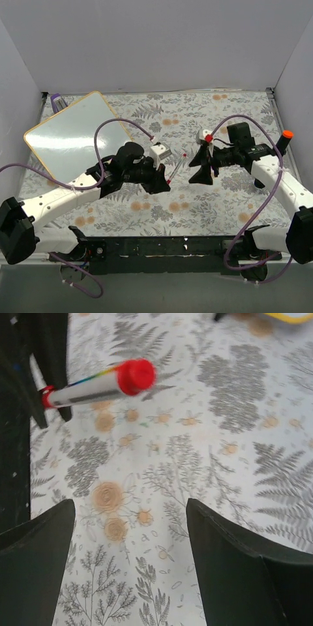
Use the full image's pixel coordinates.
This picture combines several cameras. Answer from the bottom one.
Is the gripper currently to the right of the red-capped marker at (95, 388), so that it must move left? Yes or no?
yes
